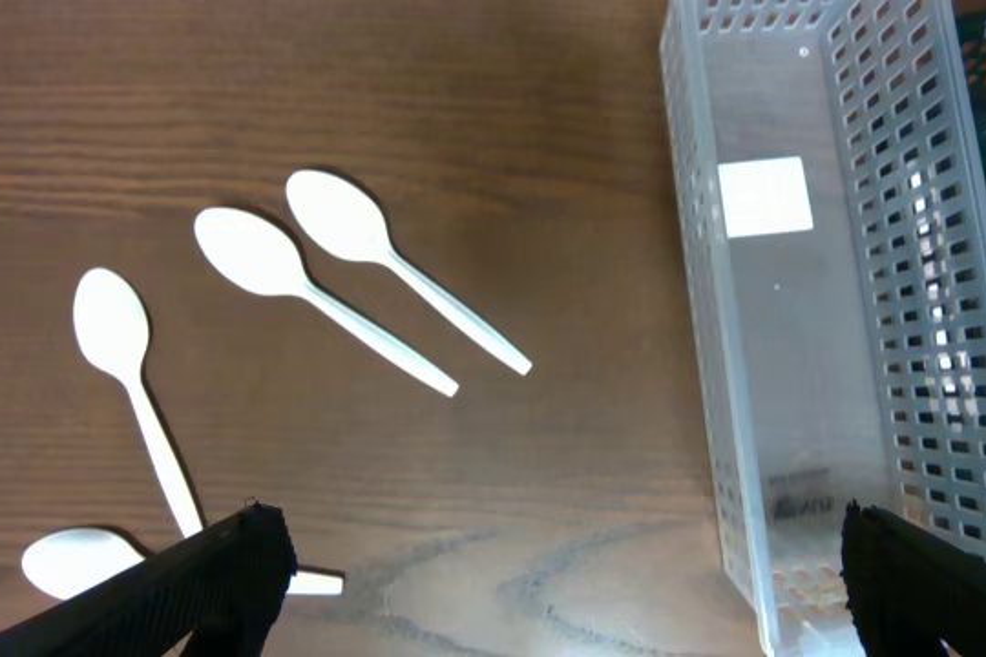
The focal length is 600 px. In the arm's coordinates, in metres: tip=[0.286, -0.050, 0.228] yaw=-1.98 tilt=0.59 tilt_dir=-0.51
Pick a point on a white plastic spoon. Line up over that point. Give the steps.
White plastic spoon: at (83, 555)
Going straight down, the gripper lands at: (529, 446)
Error right in the picture ≈ -0.237 m
Error up in the picture ≈ -0.059 m
Picture right, in the arm's axes = (cos(yaw), sin(yaw)) = (cos(-1.98), sin(-1.98)) = (-0.398, -0.917)
Picture up, in the arm's axes = (-sin(yaw), cos(yaw)) = (0.917, -0.398)
Move = error right × picture right + error up × picture up = -0.237 × (-0.398, -0.917) + (-0.059) × (0.917, -0.398) = (0.040, 0.241) m
Target = tip + move = (0.286, -0.050) + (0.040, 0.241) = (0.326, 0.191) m
Distance to move = √(0.040² + 0.241²) = 0.244 m
Lined up to begin with (within 0.02 m)? 0.244 ≥ 0.02, so no
